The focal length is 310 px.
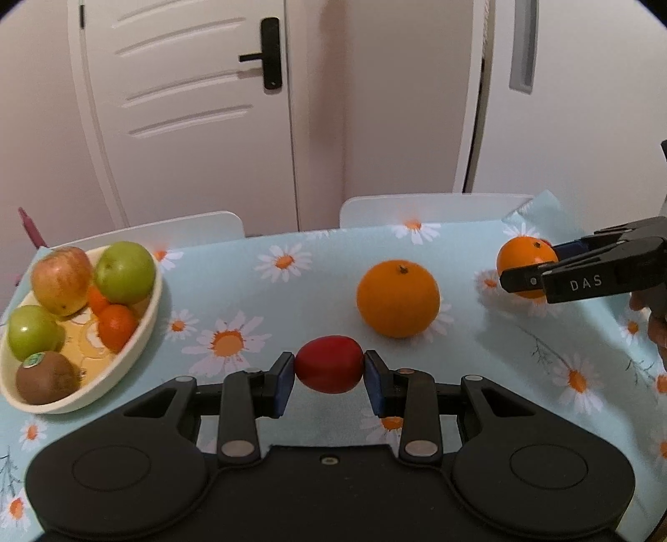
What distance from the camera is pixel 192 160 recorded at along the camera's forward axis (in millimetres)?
1038

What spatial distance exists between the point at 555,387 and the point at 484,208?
0.785 feet

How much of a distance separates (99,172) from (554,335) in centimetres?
144.1

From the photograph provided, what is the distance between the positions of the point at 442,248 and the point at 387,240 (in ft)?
0.197

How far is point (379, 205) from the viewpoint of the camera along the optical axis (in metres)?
0.327

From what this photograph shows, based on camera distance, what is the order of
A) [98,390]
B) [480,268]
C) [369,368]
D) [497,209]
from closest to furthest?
[369,368], [98,390], [480,268], [497,209]

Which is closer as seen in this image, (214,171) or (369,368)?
(369,368)

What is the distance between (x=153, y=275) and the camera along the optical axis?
0.228 m

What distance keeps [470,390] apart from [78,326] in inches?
12.57

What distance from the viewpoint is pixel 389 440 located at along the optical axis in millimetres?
170

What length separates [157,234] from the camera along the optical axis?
0.302 m

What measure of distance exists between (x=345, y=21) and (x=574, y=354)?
43.20 inches

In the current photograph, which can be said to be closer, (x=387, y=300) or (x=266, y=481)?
(x=266, y=481)

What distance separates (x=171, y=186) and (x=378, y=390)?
4.139 ft

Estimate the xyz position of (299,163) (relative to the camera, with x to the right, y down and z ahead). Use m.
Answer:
(-0.116, -0.486, 1.132)

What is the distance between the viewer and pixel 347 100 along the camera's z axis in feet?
3.049

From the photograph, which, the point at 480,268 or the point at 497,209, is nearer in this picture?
the point at 480,268

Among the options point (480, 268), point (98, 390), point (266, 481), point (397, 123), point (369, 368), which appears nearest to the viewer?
point (266, 481)

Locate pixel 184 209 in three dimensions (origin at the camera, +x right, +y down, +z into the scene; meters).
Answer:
(-0.607, -0.331, 1.169)

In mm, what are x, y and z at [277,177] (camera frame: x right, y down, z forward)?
(-205, -438, 1158)

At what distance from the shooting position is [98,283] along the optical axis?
0.201 meters

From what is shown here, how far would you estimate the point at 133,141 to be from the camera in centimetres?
92.2

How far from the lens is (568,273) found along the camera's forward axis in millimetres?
136
